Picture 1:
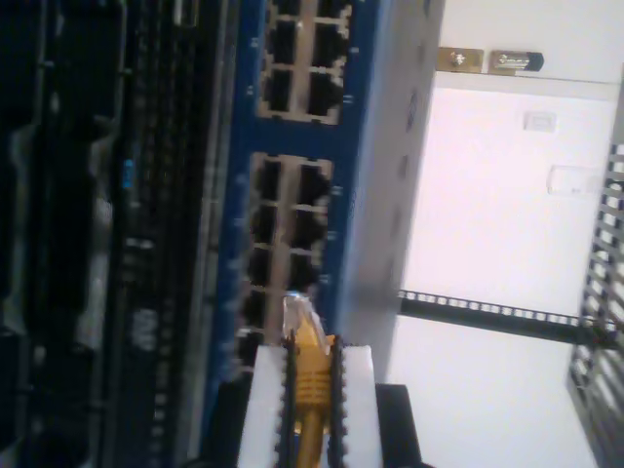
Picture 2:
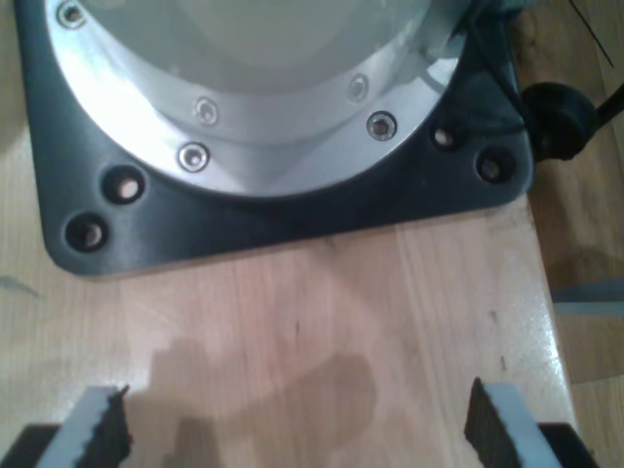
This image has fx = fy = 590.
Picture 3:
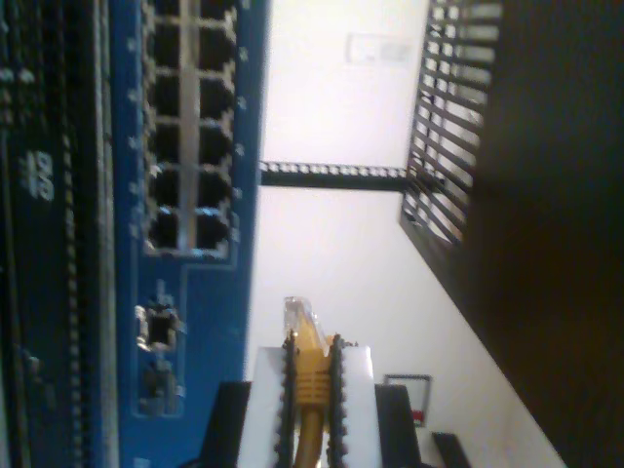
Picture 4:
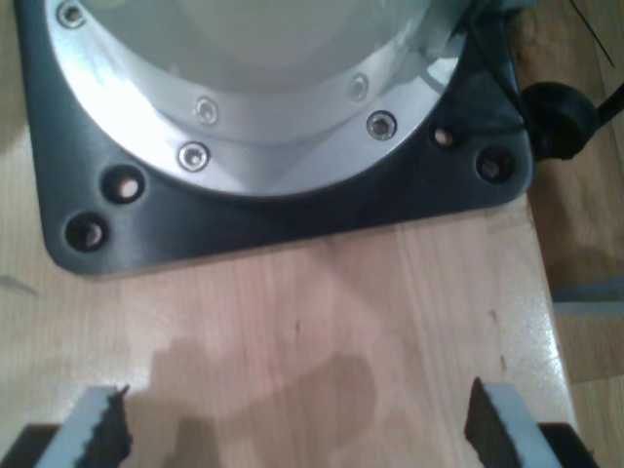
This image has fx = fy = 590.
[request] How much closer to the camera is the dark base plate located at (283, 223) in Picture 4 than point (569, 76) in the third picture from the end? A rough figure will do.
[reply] 858 mm.
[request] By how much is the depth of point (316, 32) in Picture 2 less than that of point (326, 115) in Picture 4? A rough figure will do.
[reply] 36 mm.
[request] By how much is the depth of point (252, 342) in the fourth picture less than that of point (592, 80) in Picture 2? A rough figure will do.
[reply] 844 mm.
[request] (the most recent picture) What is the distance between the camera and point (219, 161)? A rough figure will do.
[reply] 156 mm.
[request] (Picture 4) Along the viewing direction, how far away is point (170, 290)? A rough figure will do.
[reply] 180 mm.
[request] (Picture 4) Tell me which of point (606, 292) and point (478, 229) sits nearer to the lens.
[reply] Point (478, 229).
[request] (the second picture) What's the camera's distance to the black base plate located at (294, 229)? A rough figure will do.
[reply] 164 mm.
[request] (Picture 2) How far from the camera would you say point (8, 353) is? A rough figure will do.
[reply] 176 mm.
